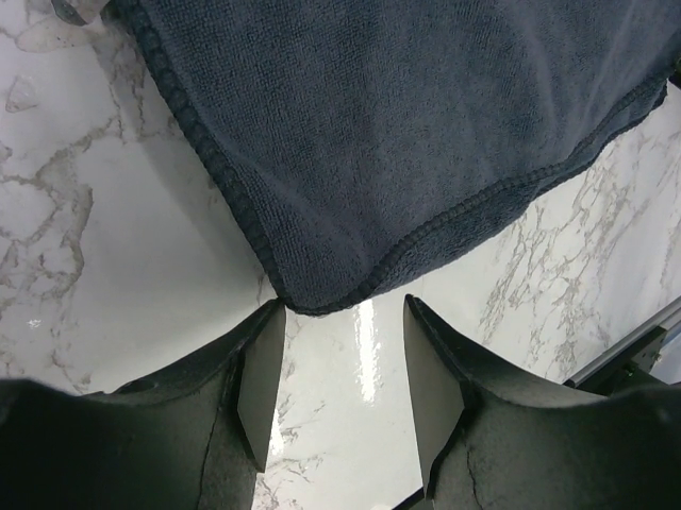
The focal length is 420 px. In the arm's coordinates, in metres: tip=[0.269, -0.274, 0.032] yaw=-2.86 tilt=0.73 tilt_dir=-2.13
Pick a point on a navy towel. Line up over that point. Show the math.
Navy towel: pixel (372, 135)
Where the gripper would land: (335, 303)
Error right in the picture ≈ 0.021 m
Error up in the picture ≈ 0.057 m
Picture right, in the arm's axes = (cos(yaw), sin(yaw)) = (cos(-2.86), sin(-2.86)) = (-0.961, -0.278)
Picture up, in the arm's axes = (-sin(yaw), cos(yaw)) = (0.278, -0.961)
Move = error right × picture right + error up × picture up = 0.021 × (-0.961, -0.278) + 0.057 × (0.278, -0.961) = (-0.004, -0.061) m
Target = tip + move = (0.269, -0.274) + (-0.004, -0.061) = (0.265, -0.335) m
Length of the move = √((-0.004)² + (-0.061)²) = 0.061 m
Already lined up (within 0.02 m)? 0.061 ≥ 0.02, so no
